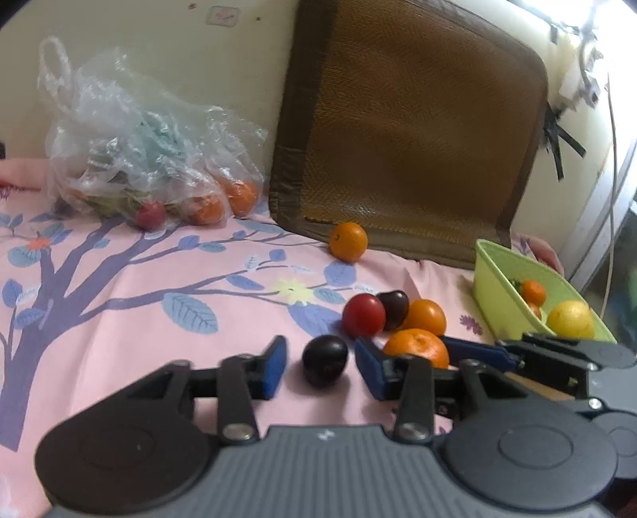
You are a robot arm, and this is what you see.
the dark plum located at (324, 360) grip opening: 24 mm
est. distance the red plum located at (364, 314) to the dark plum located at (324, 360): 48 mm
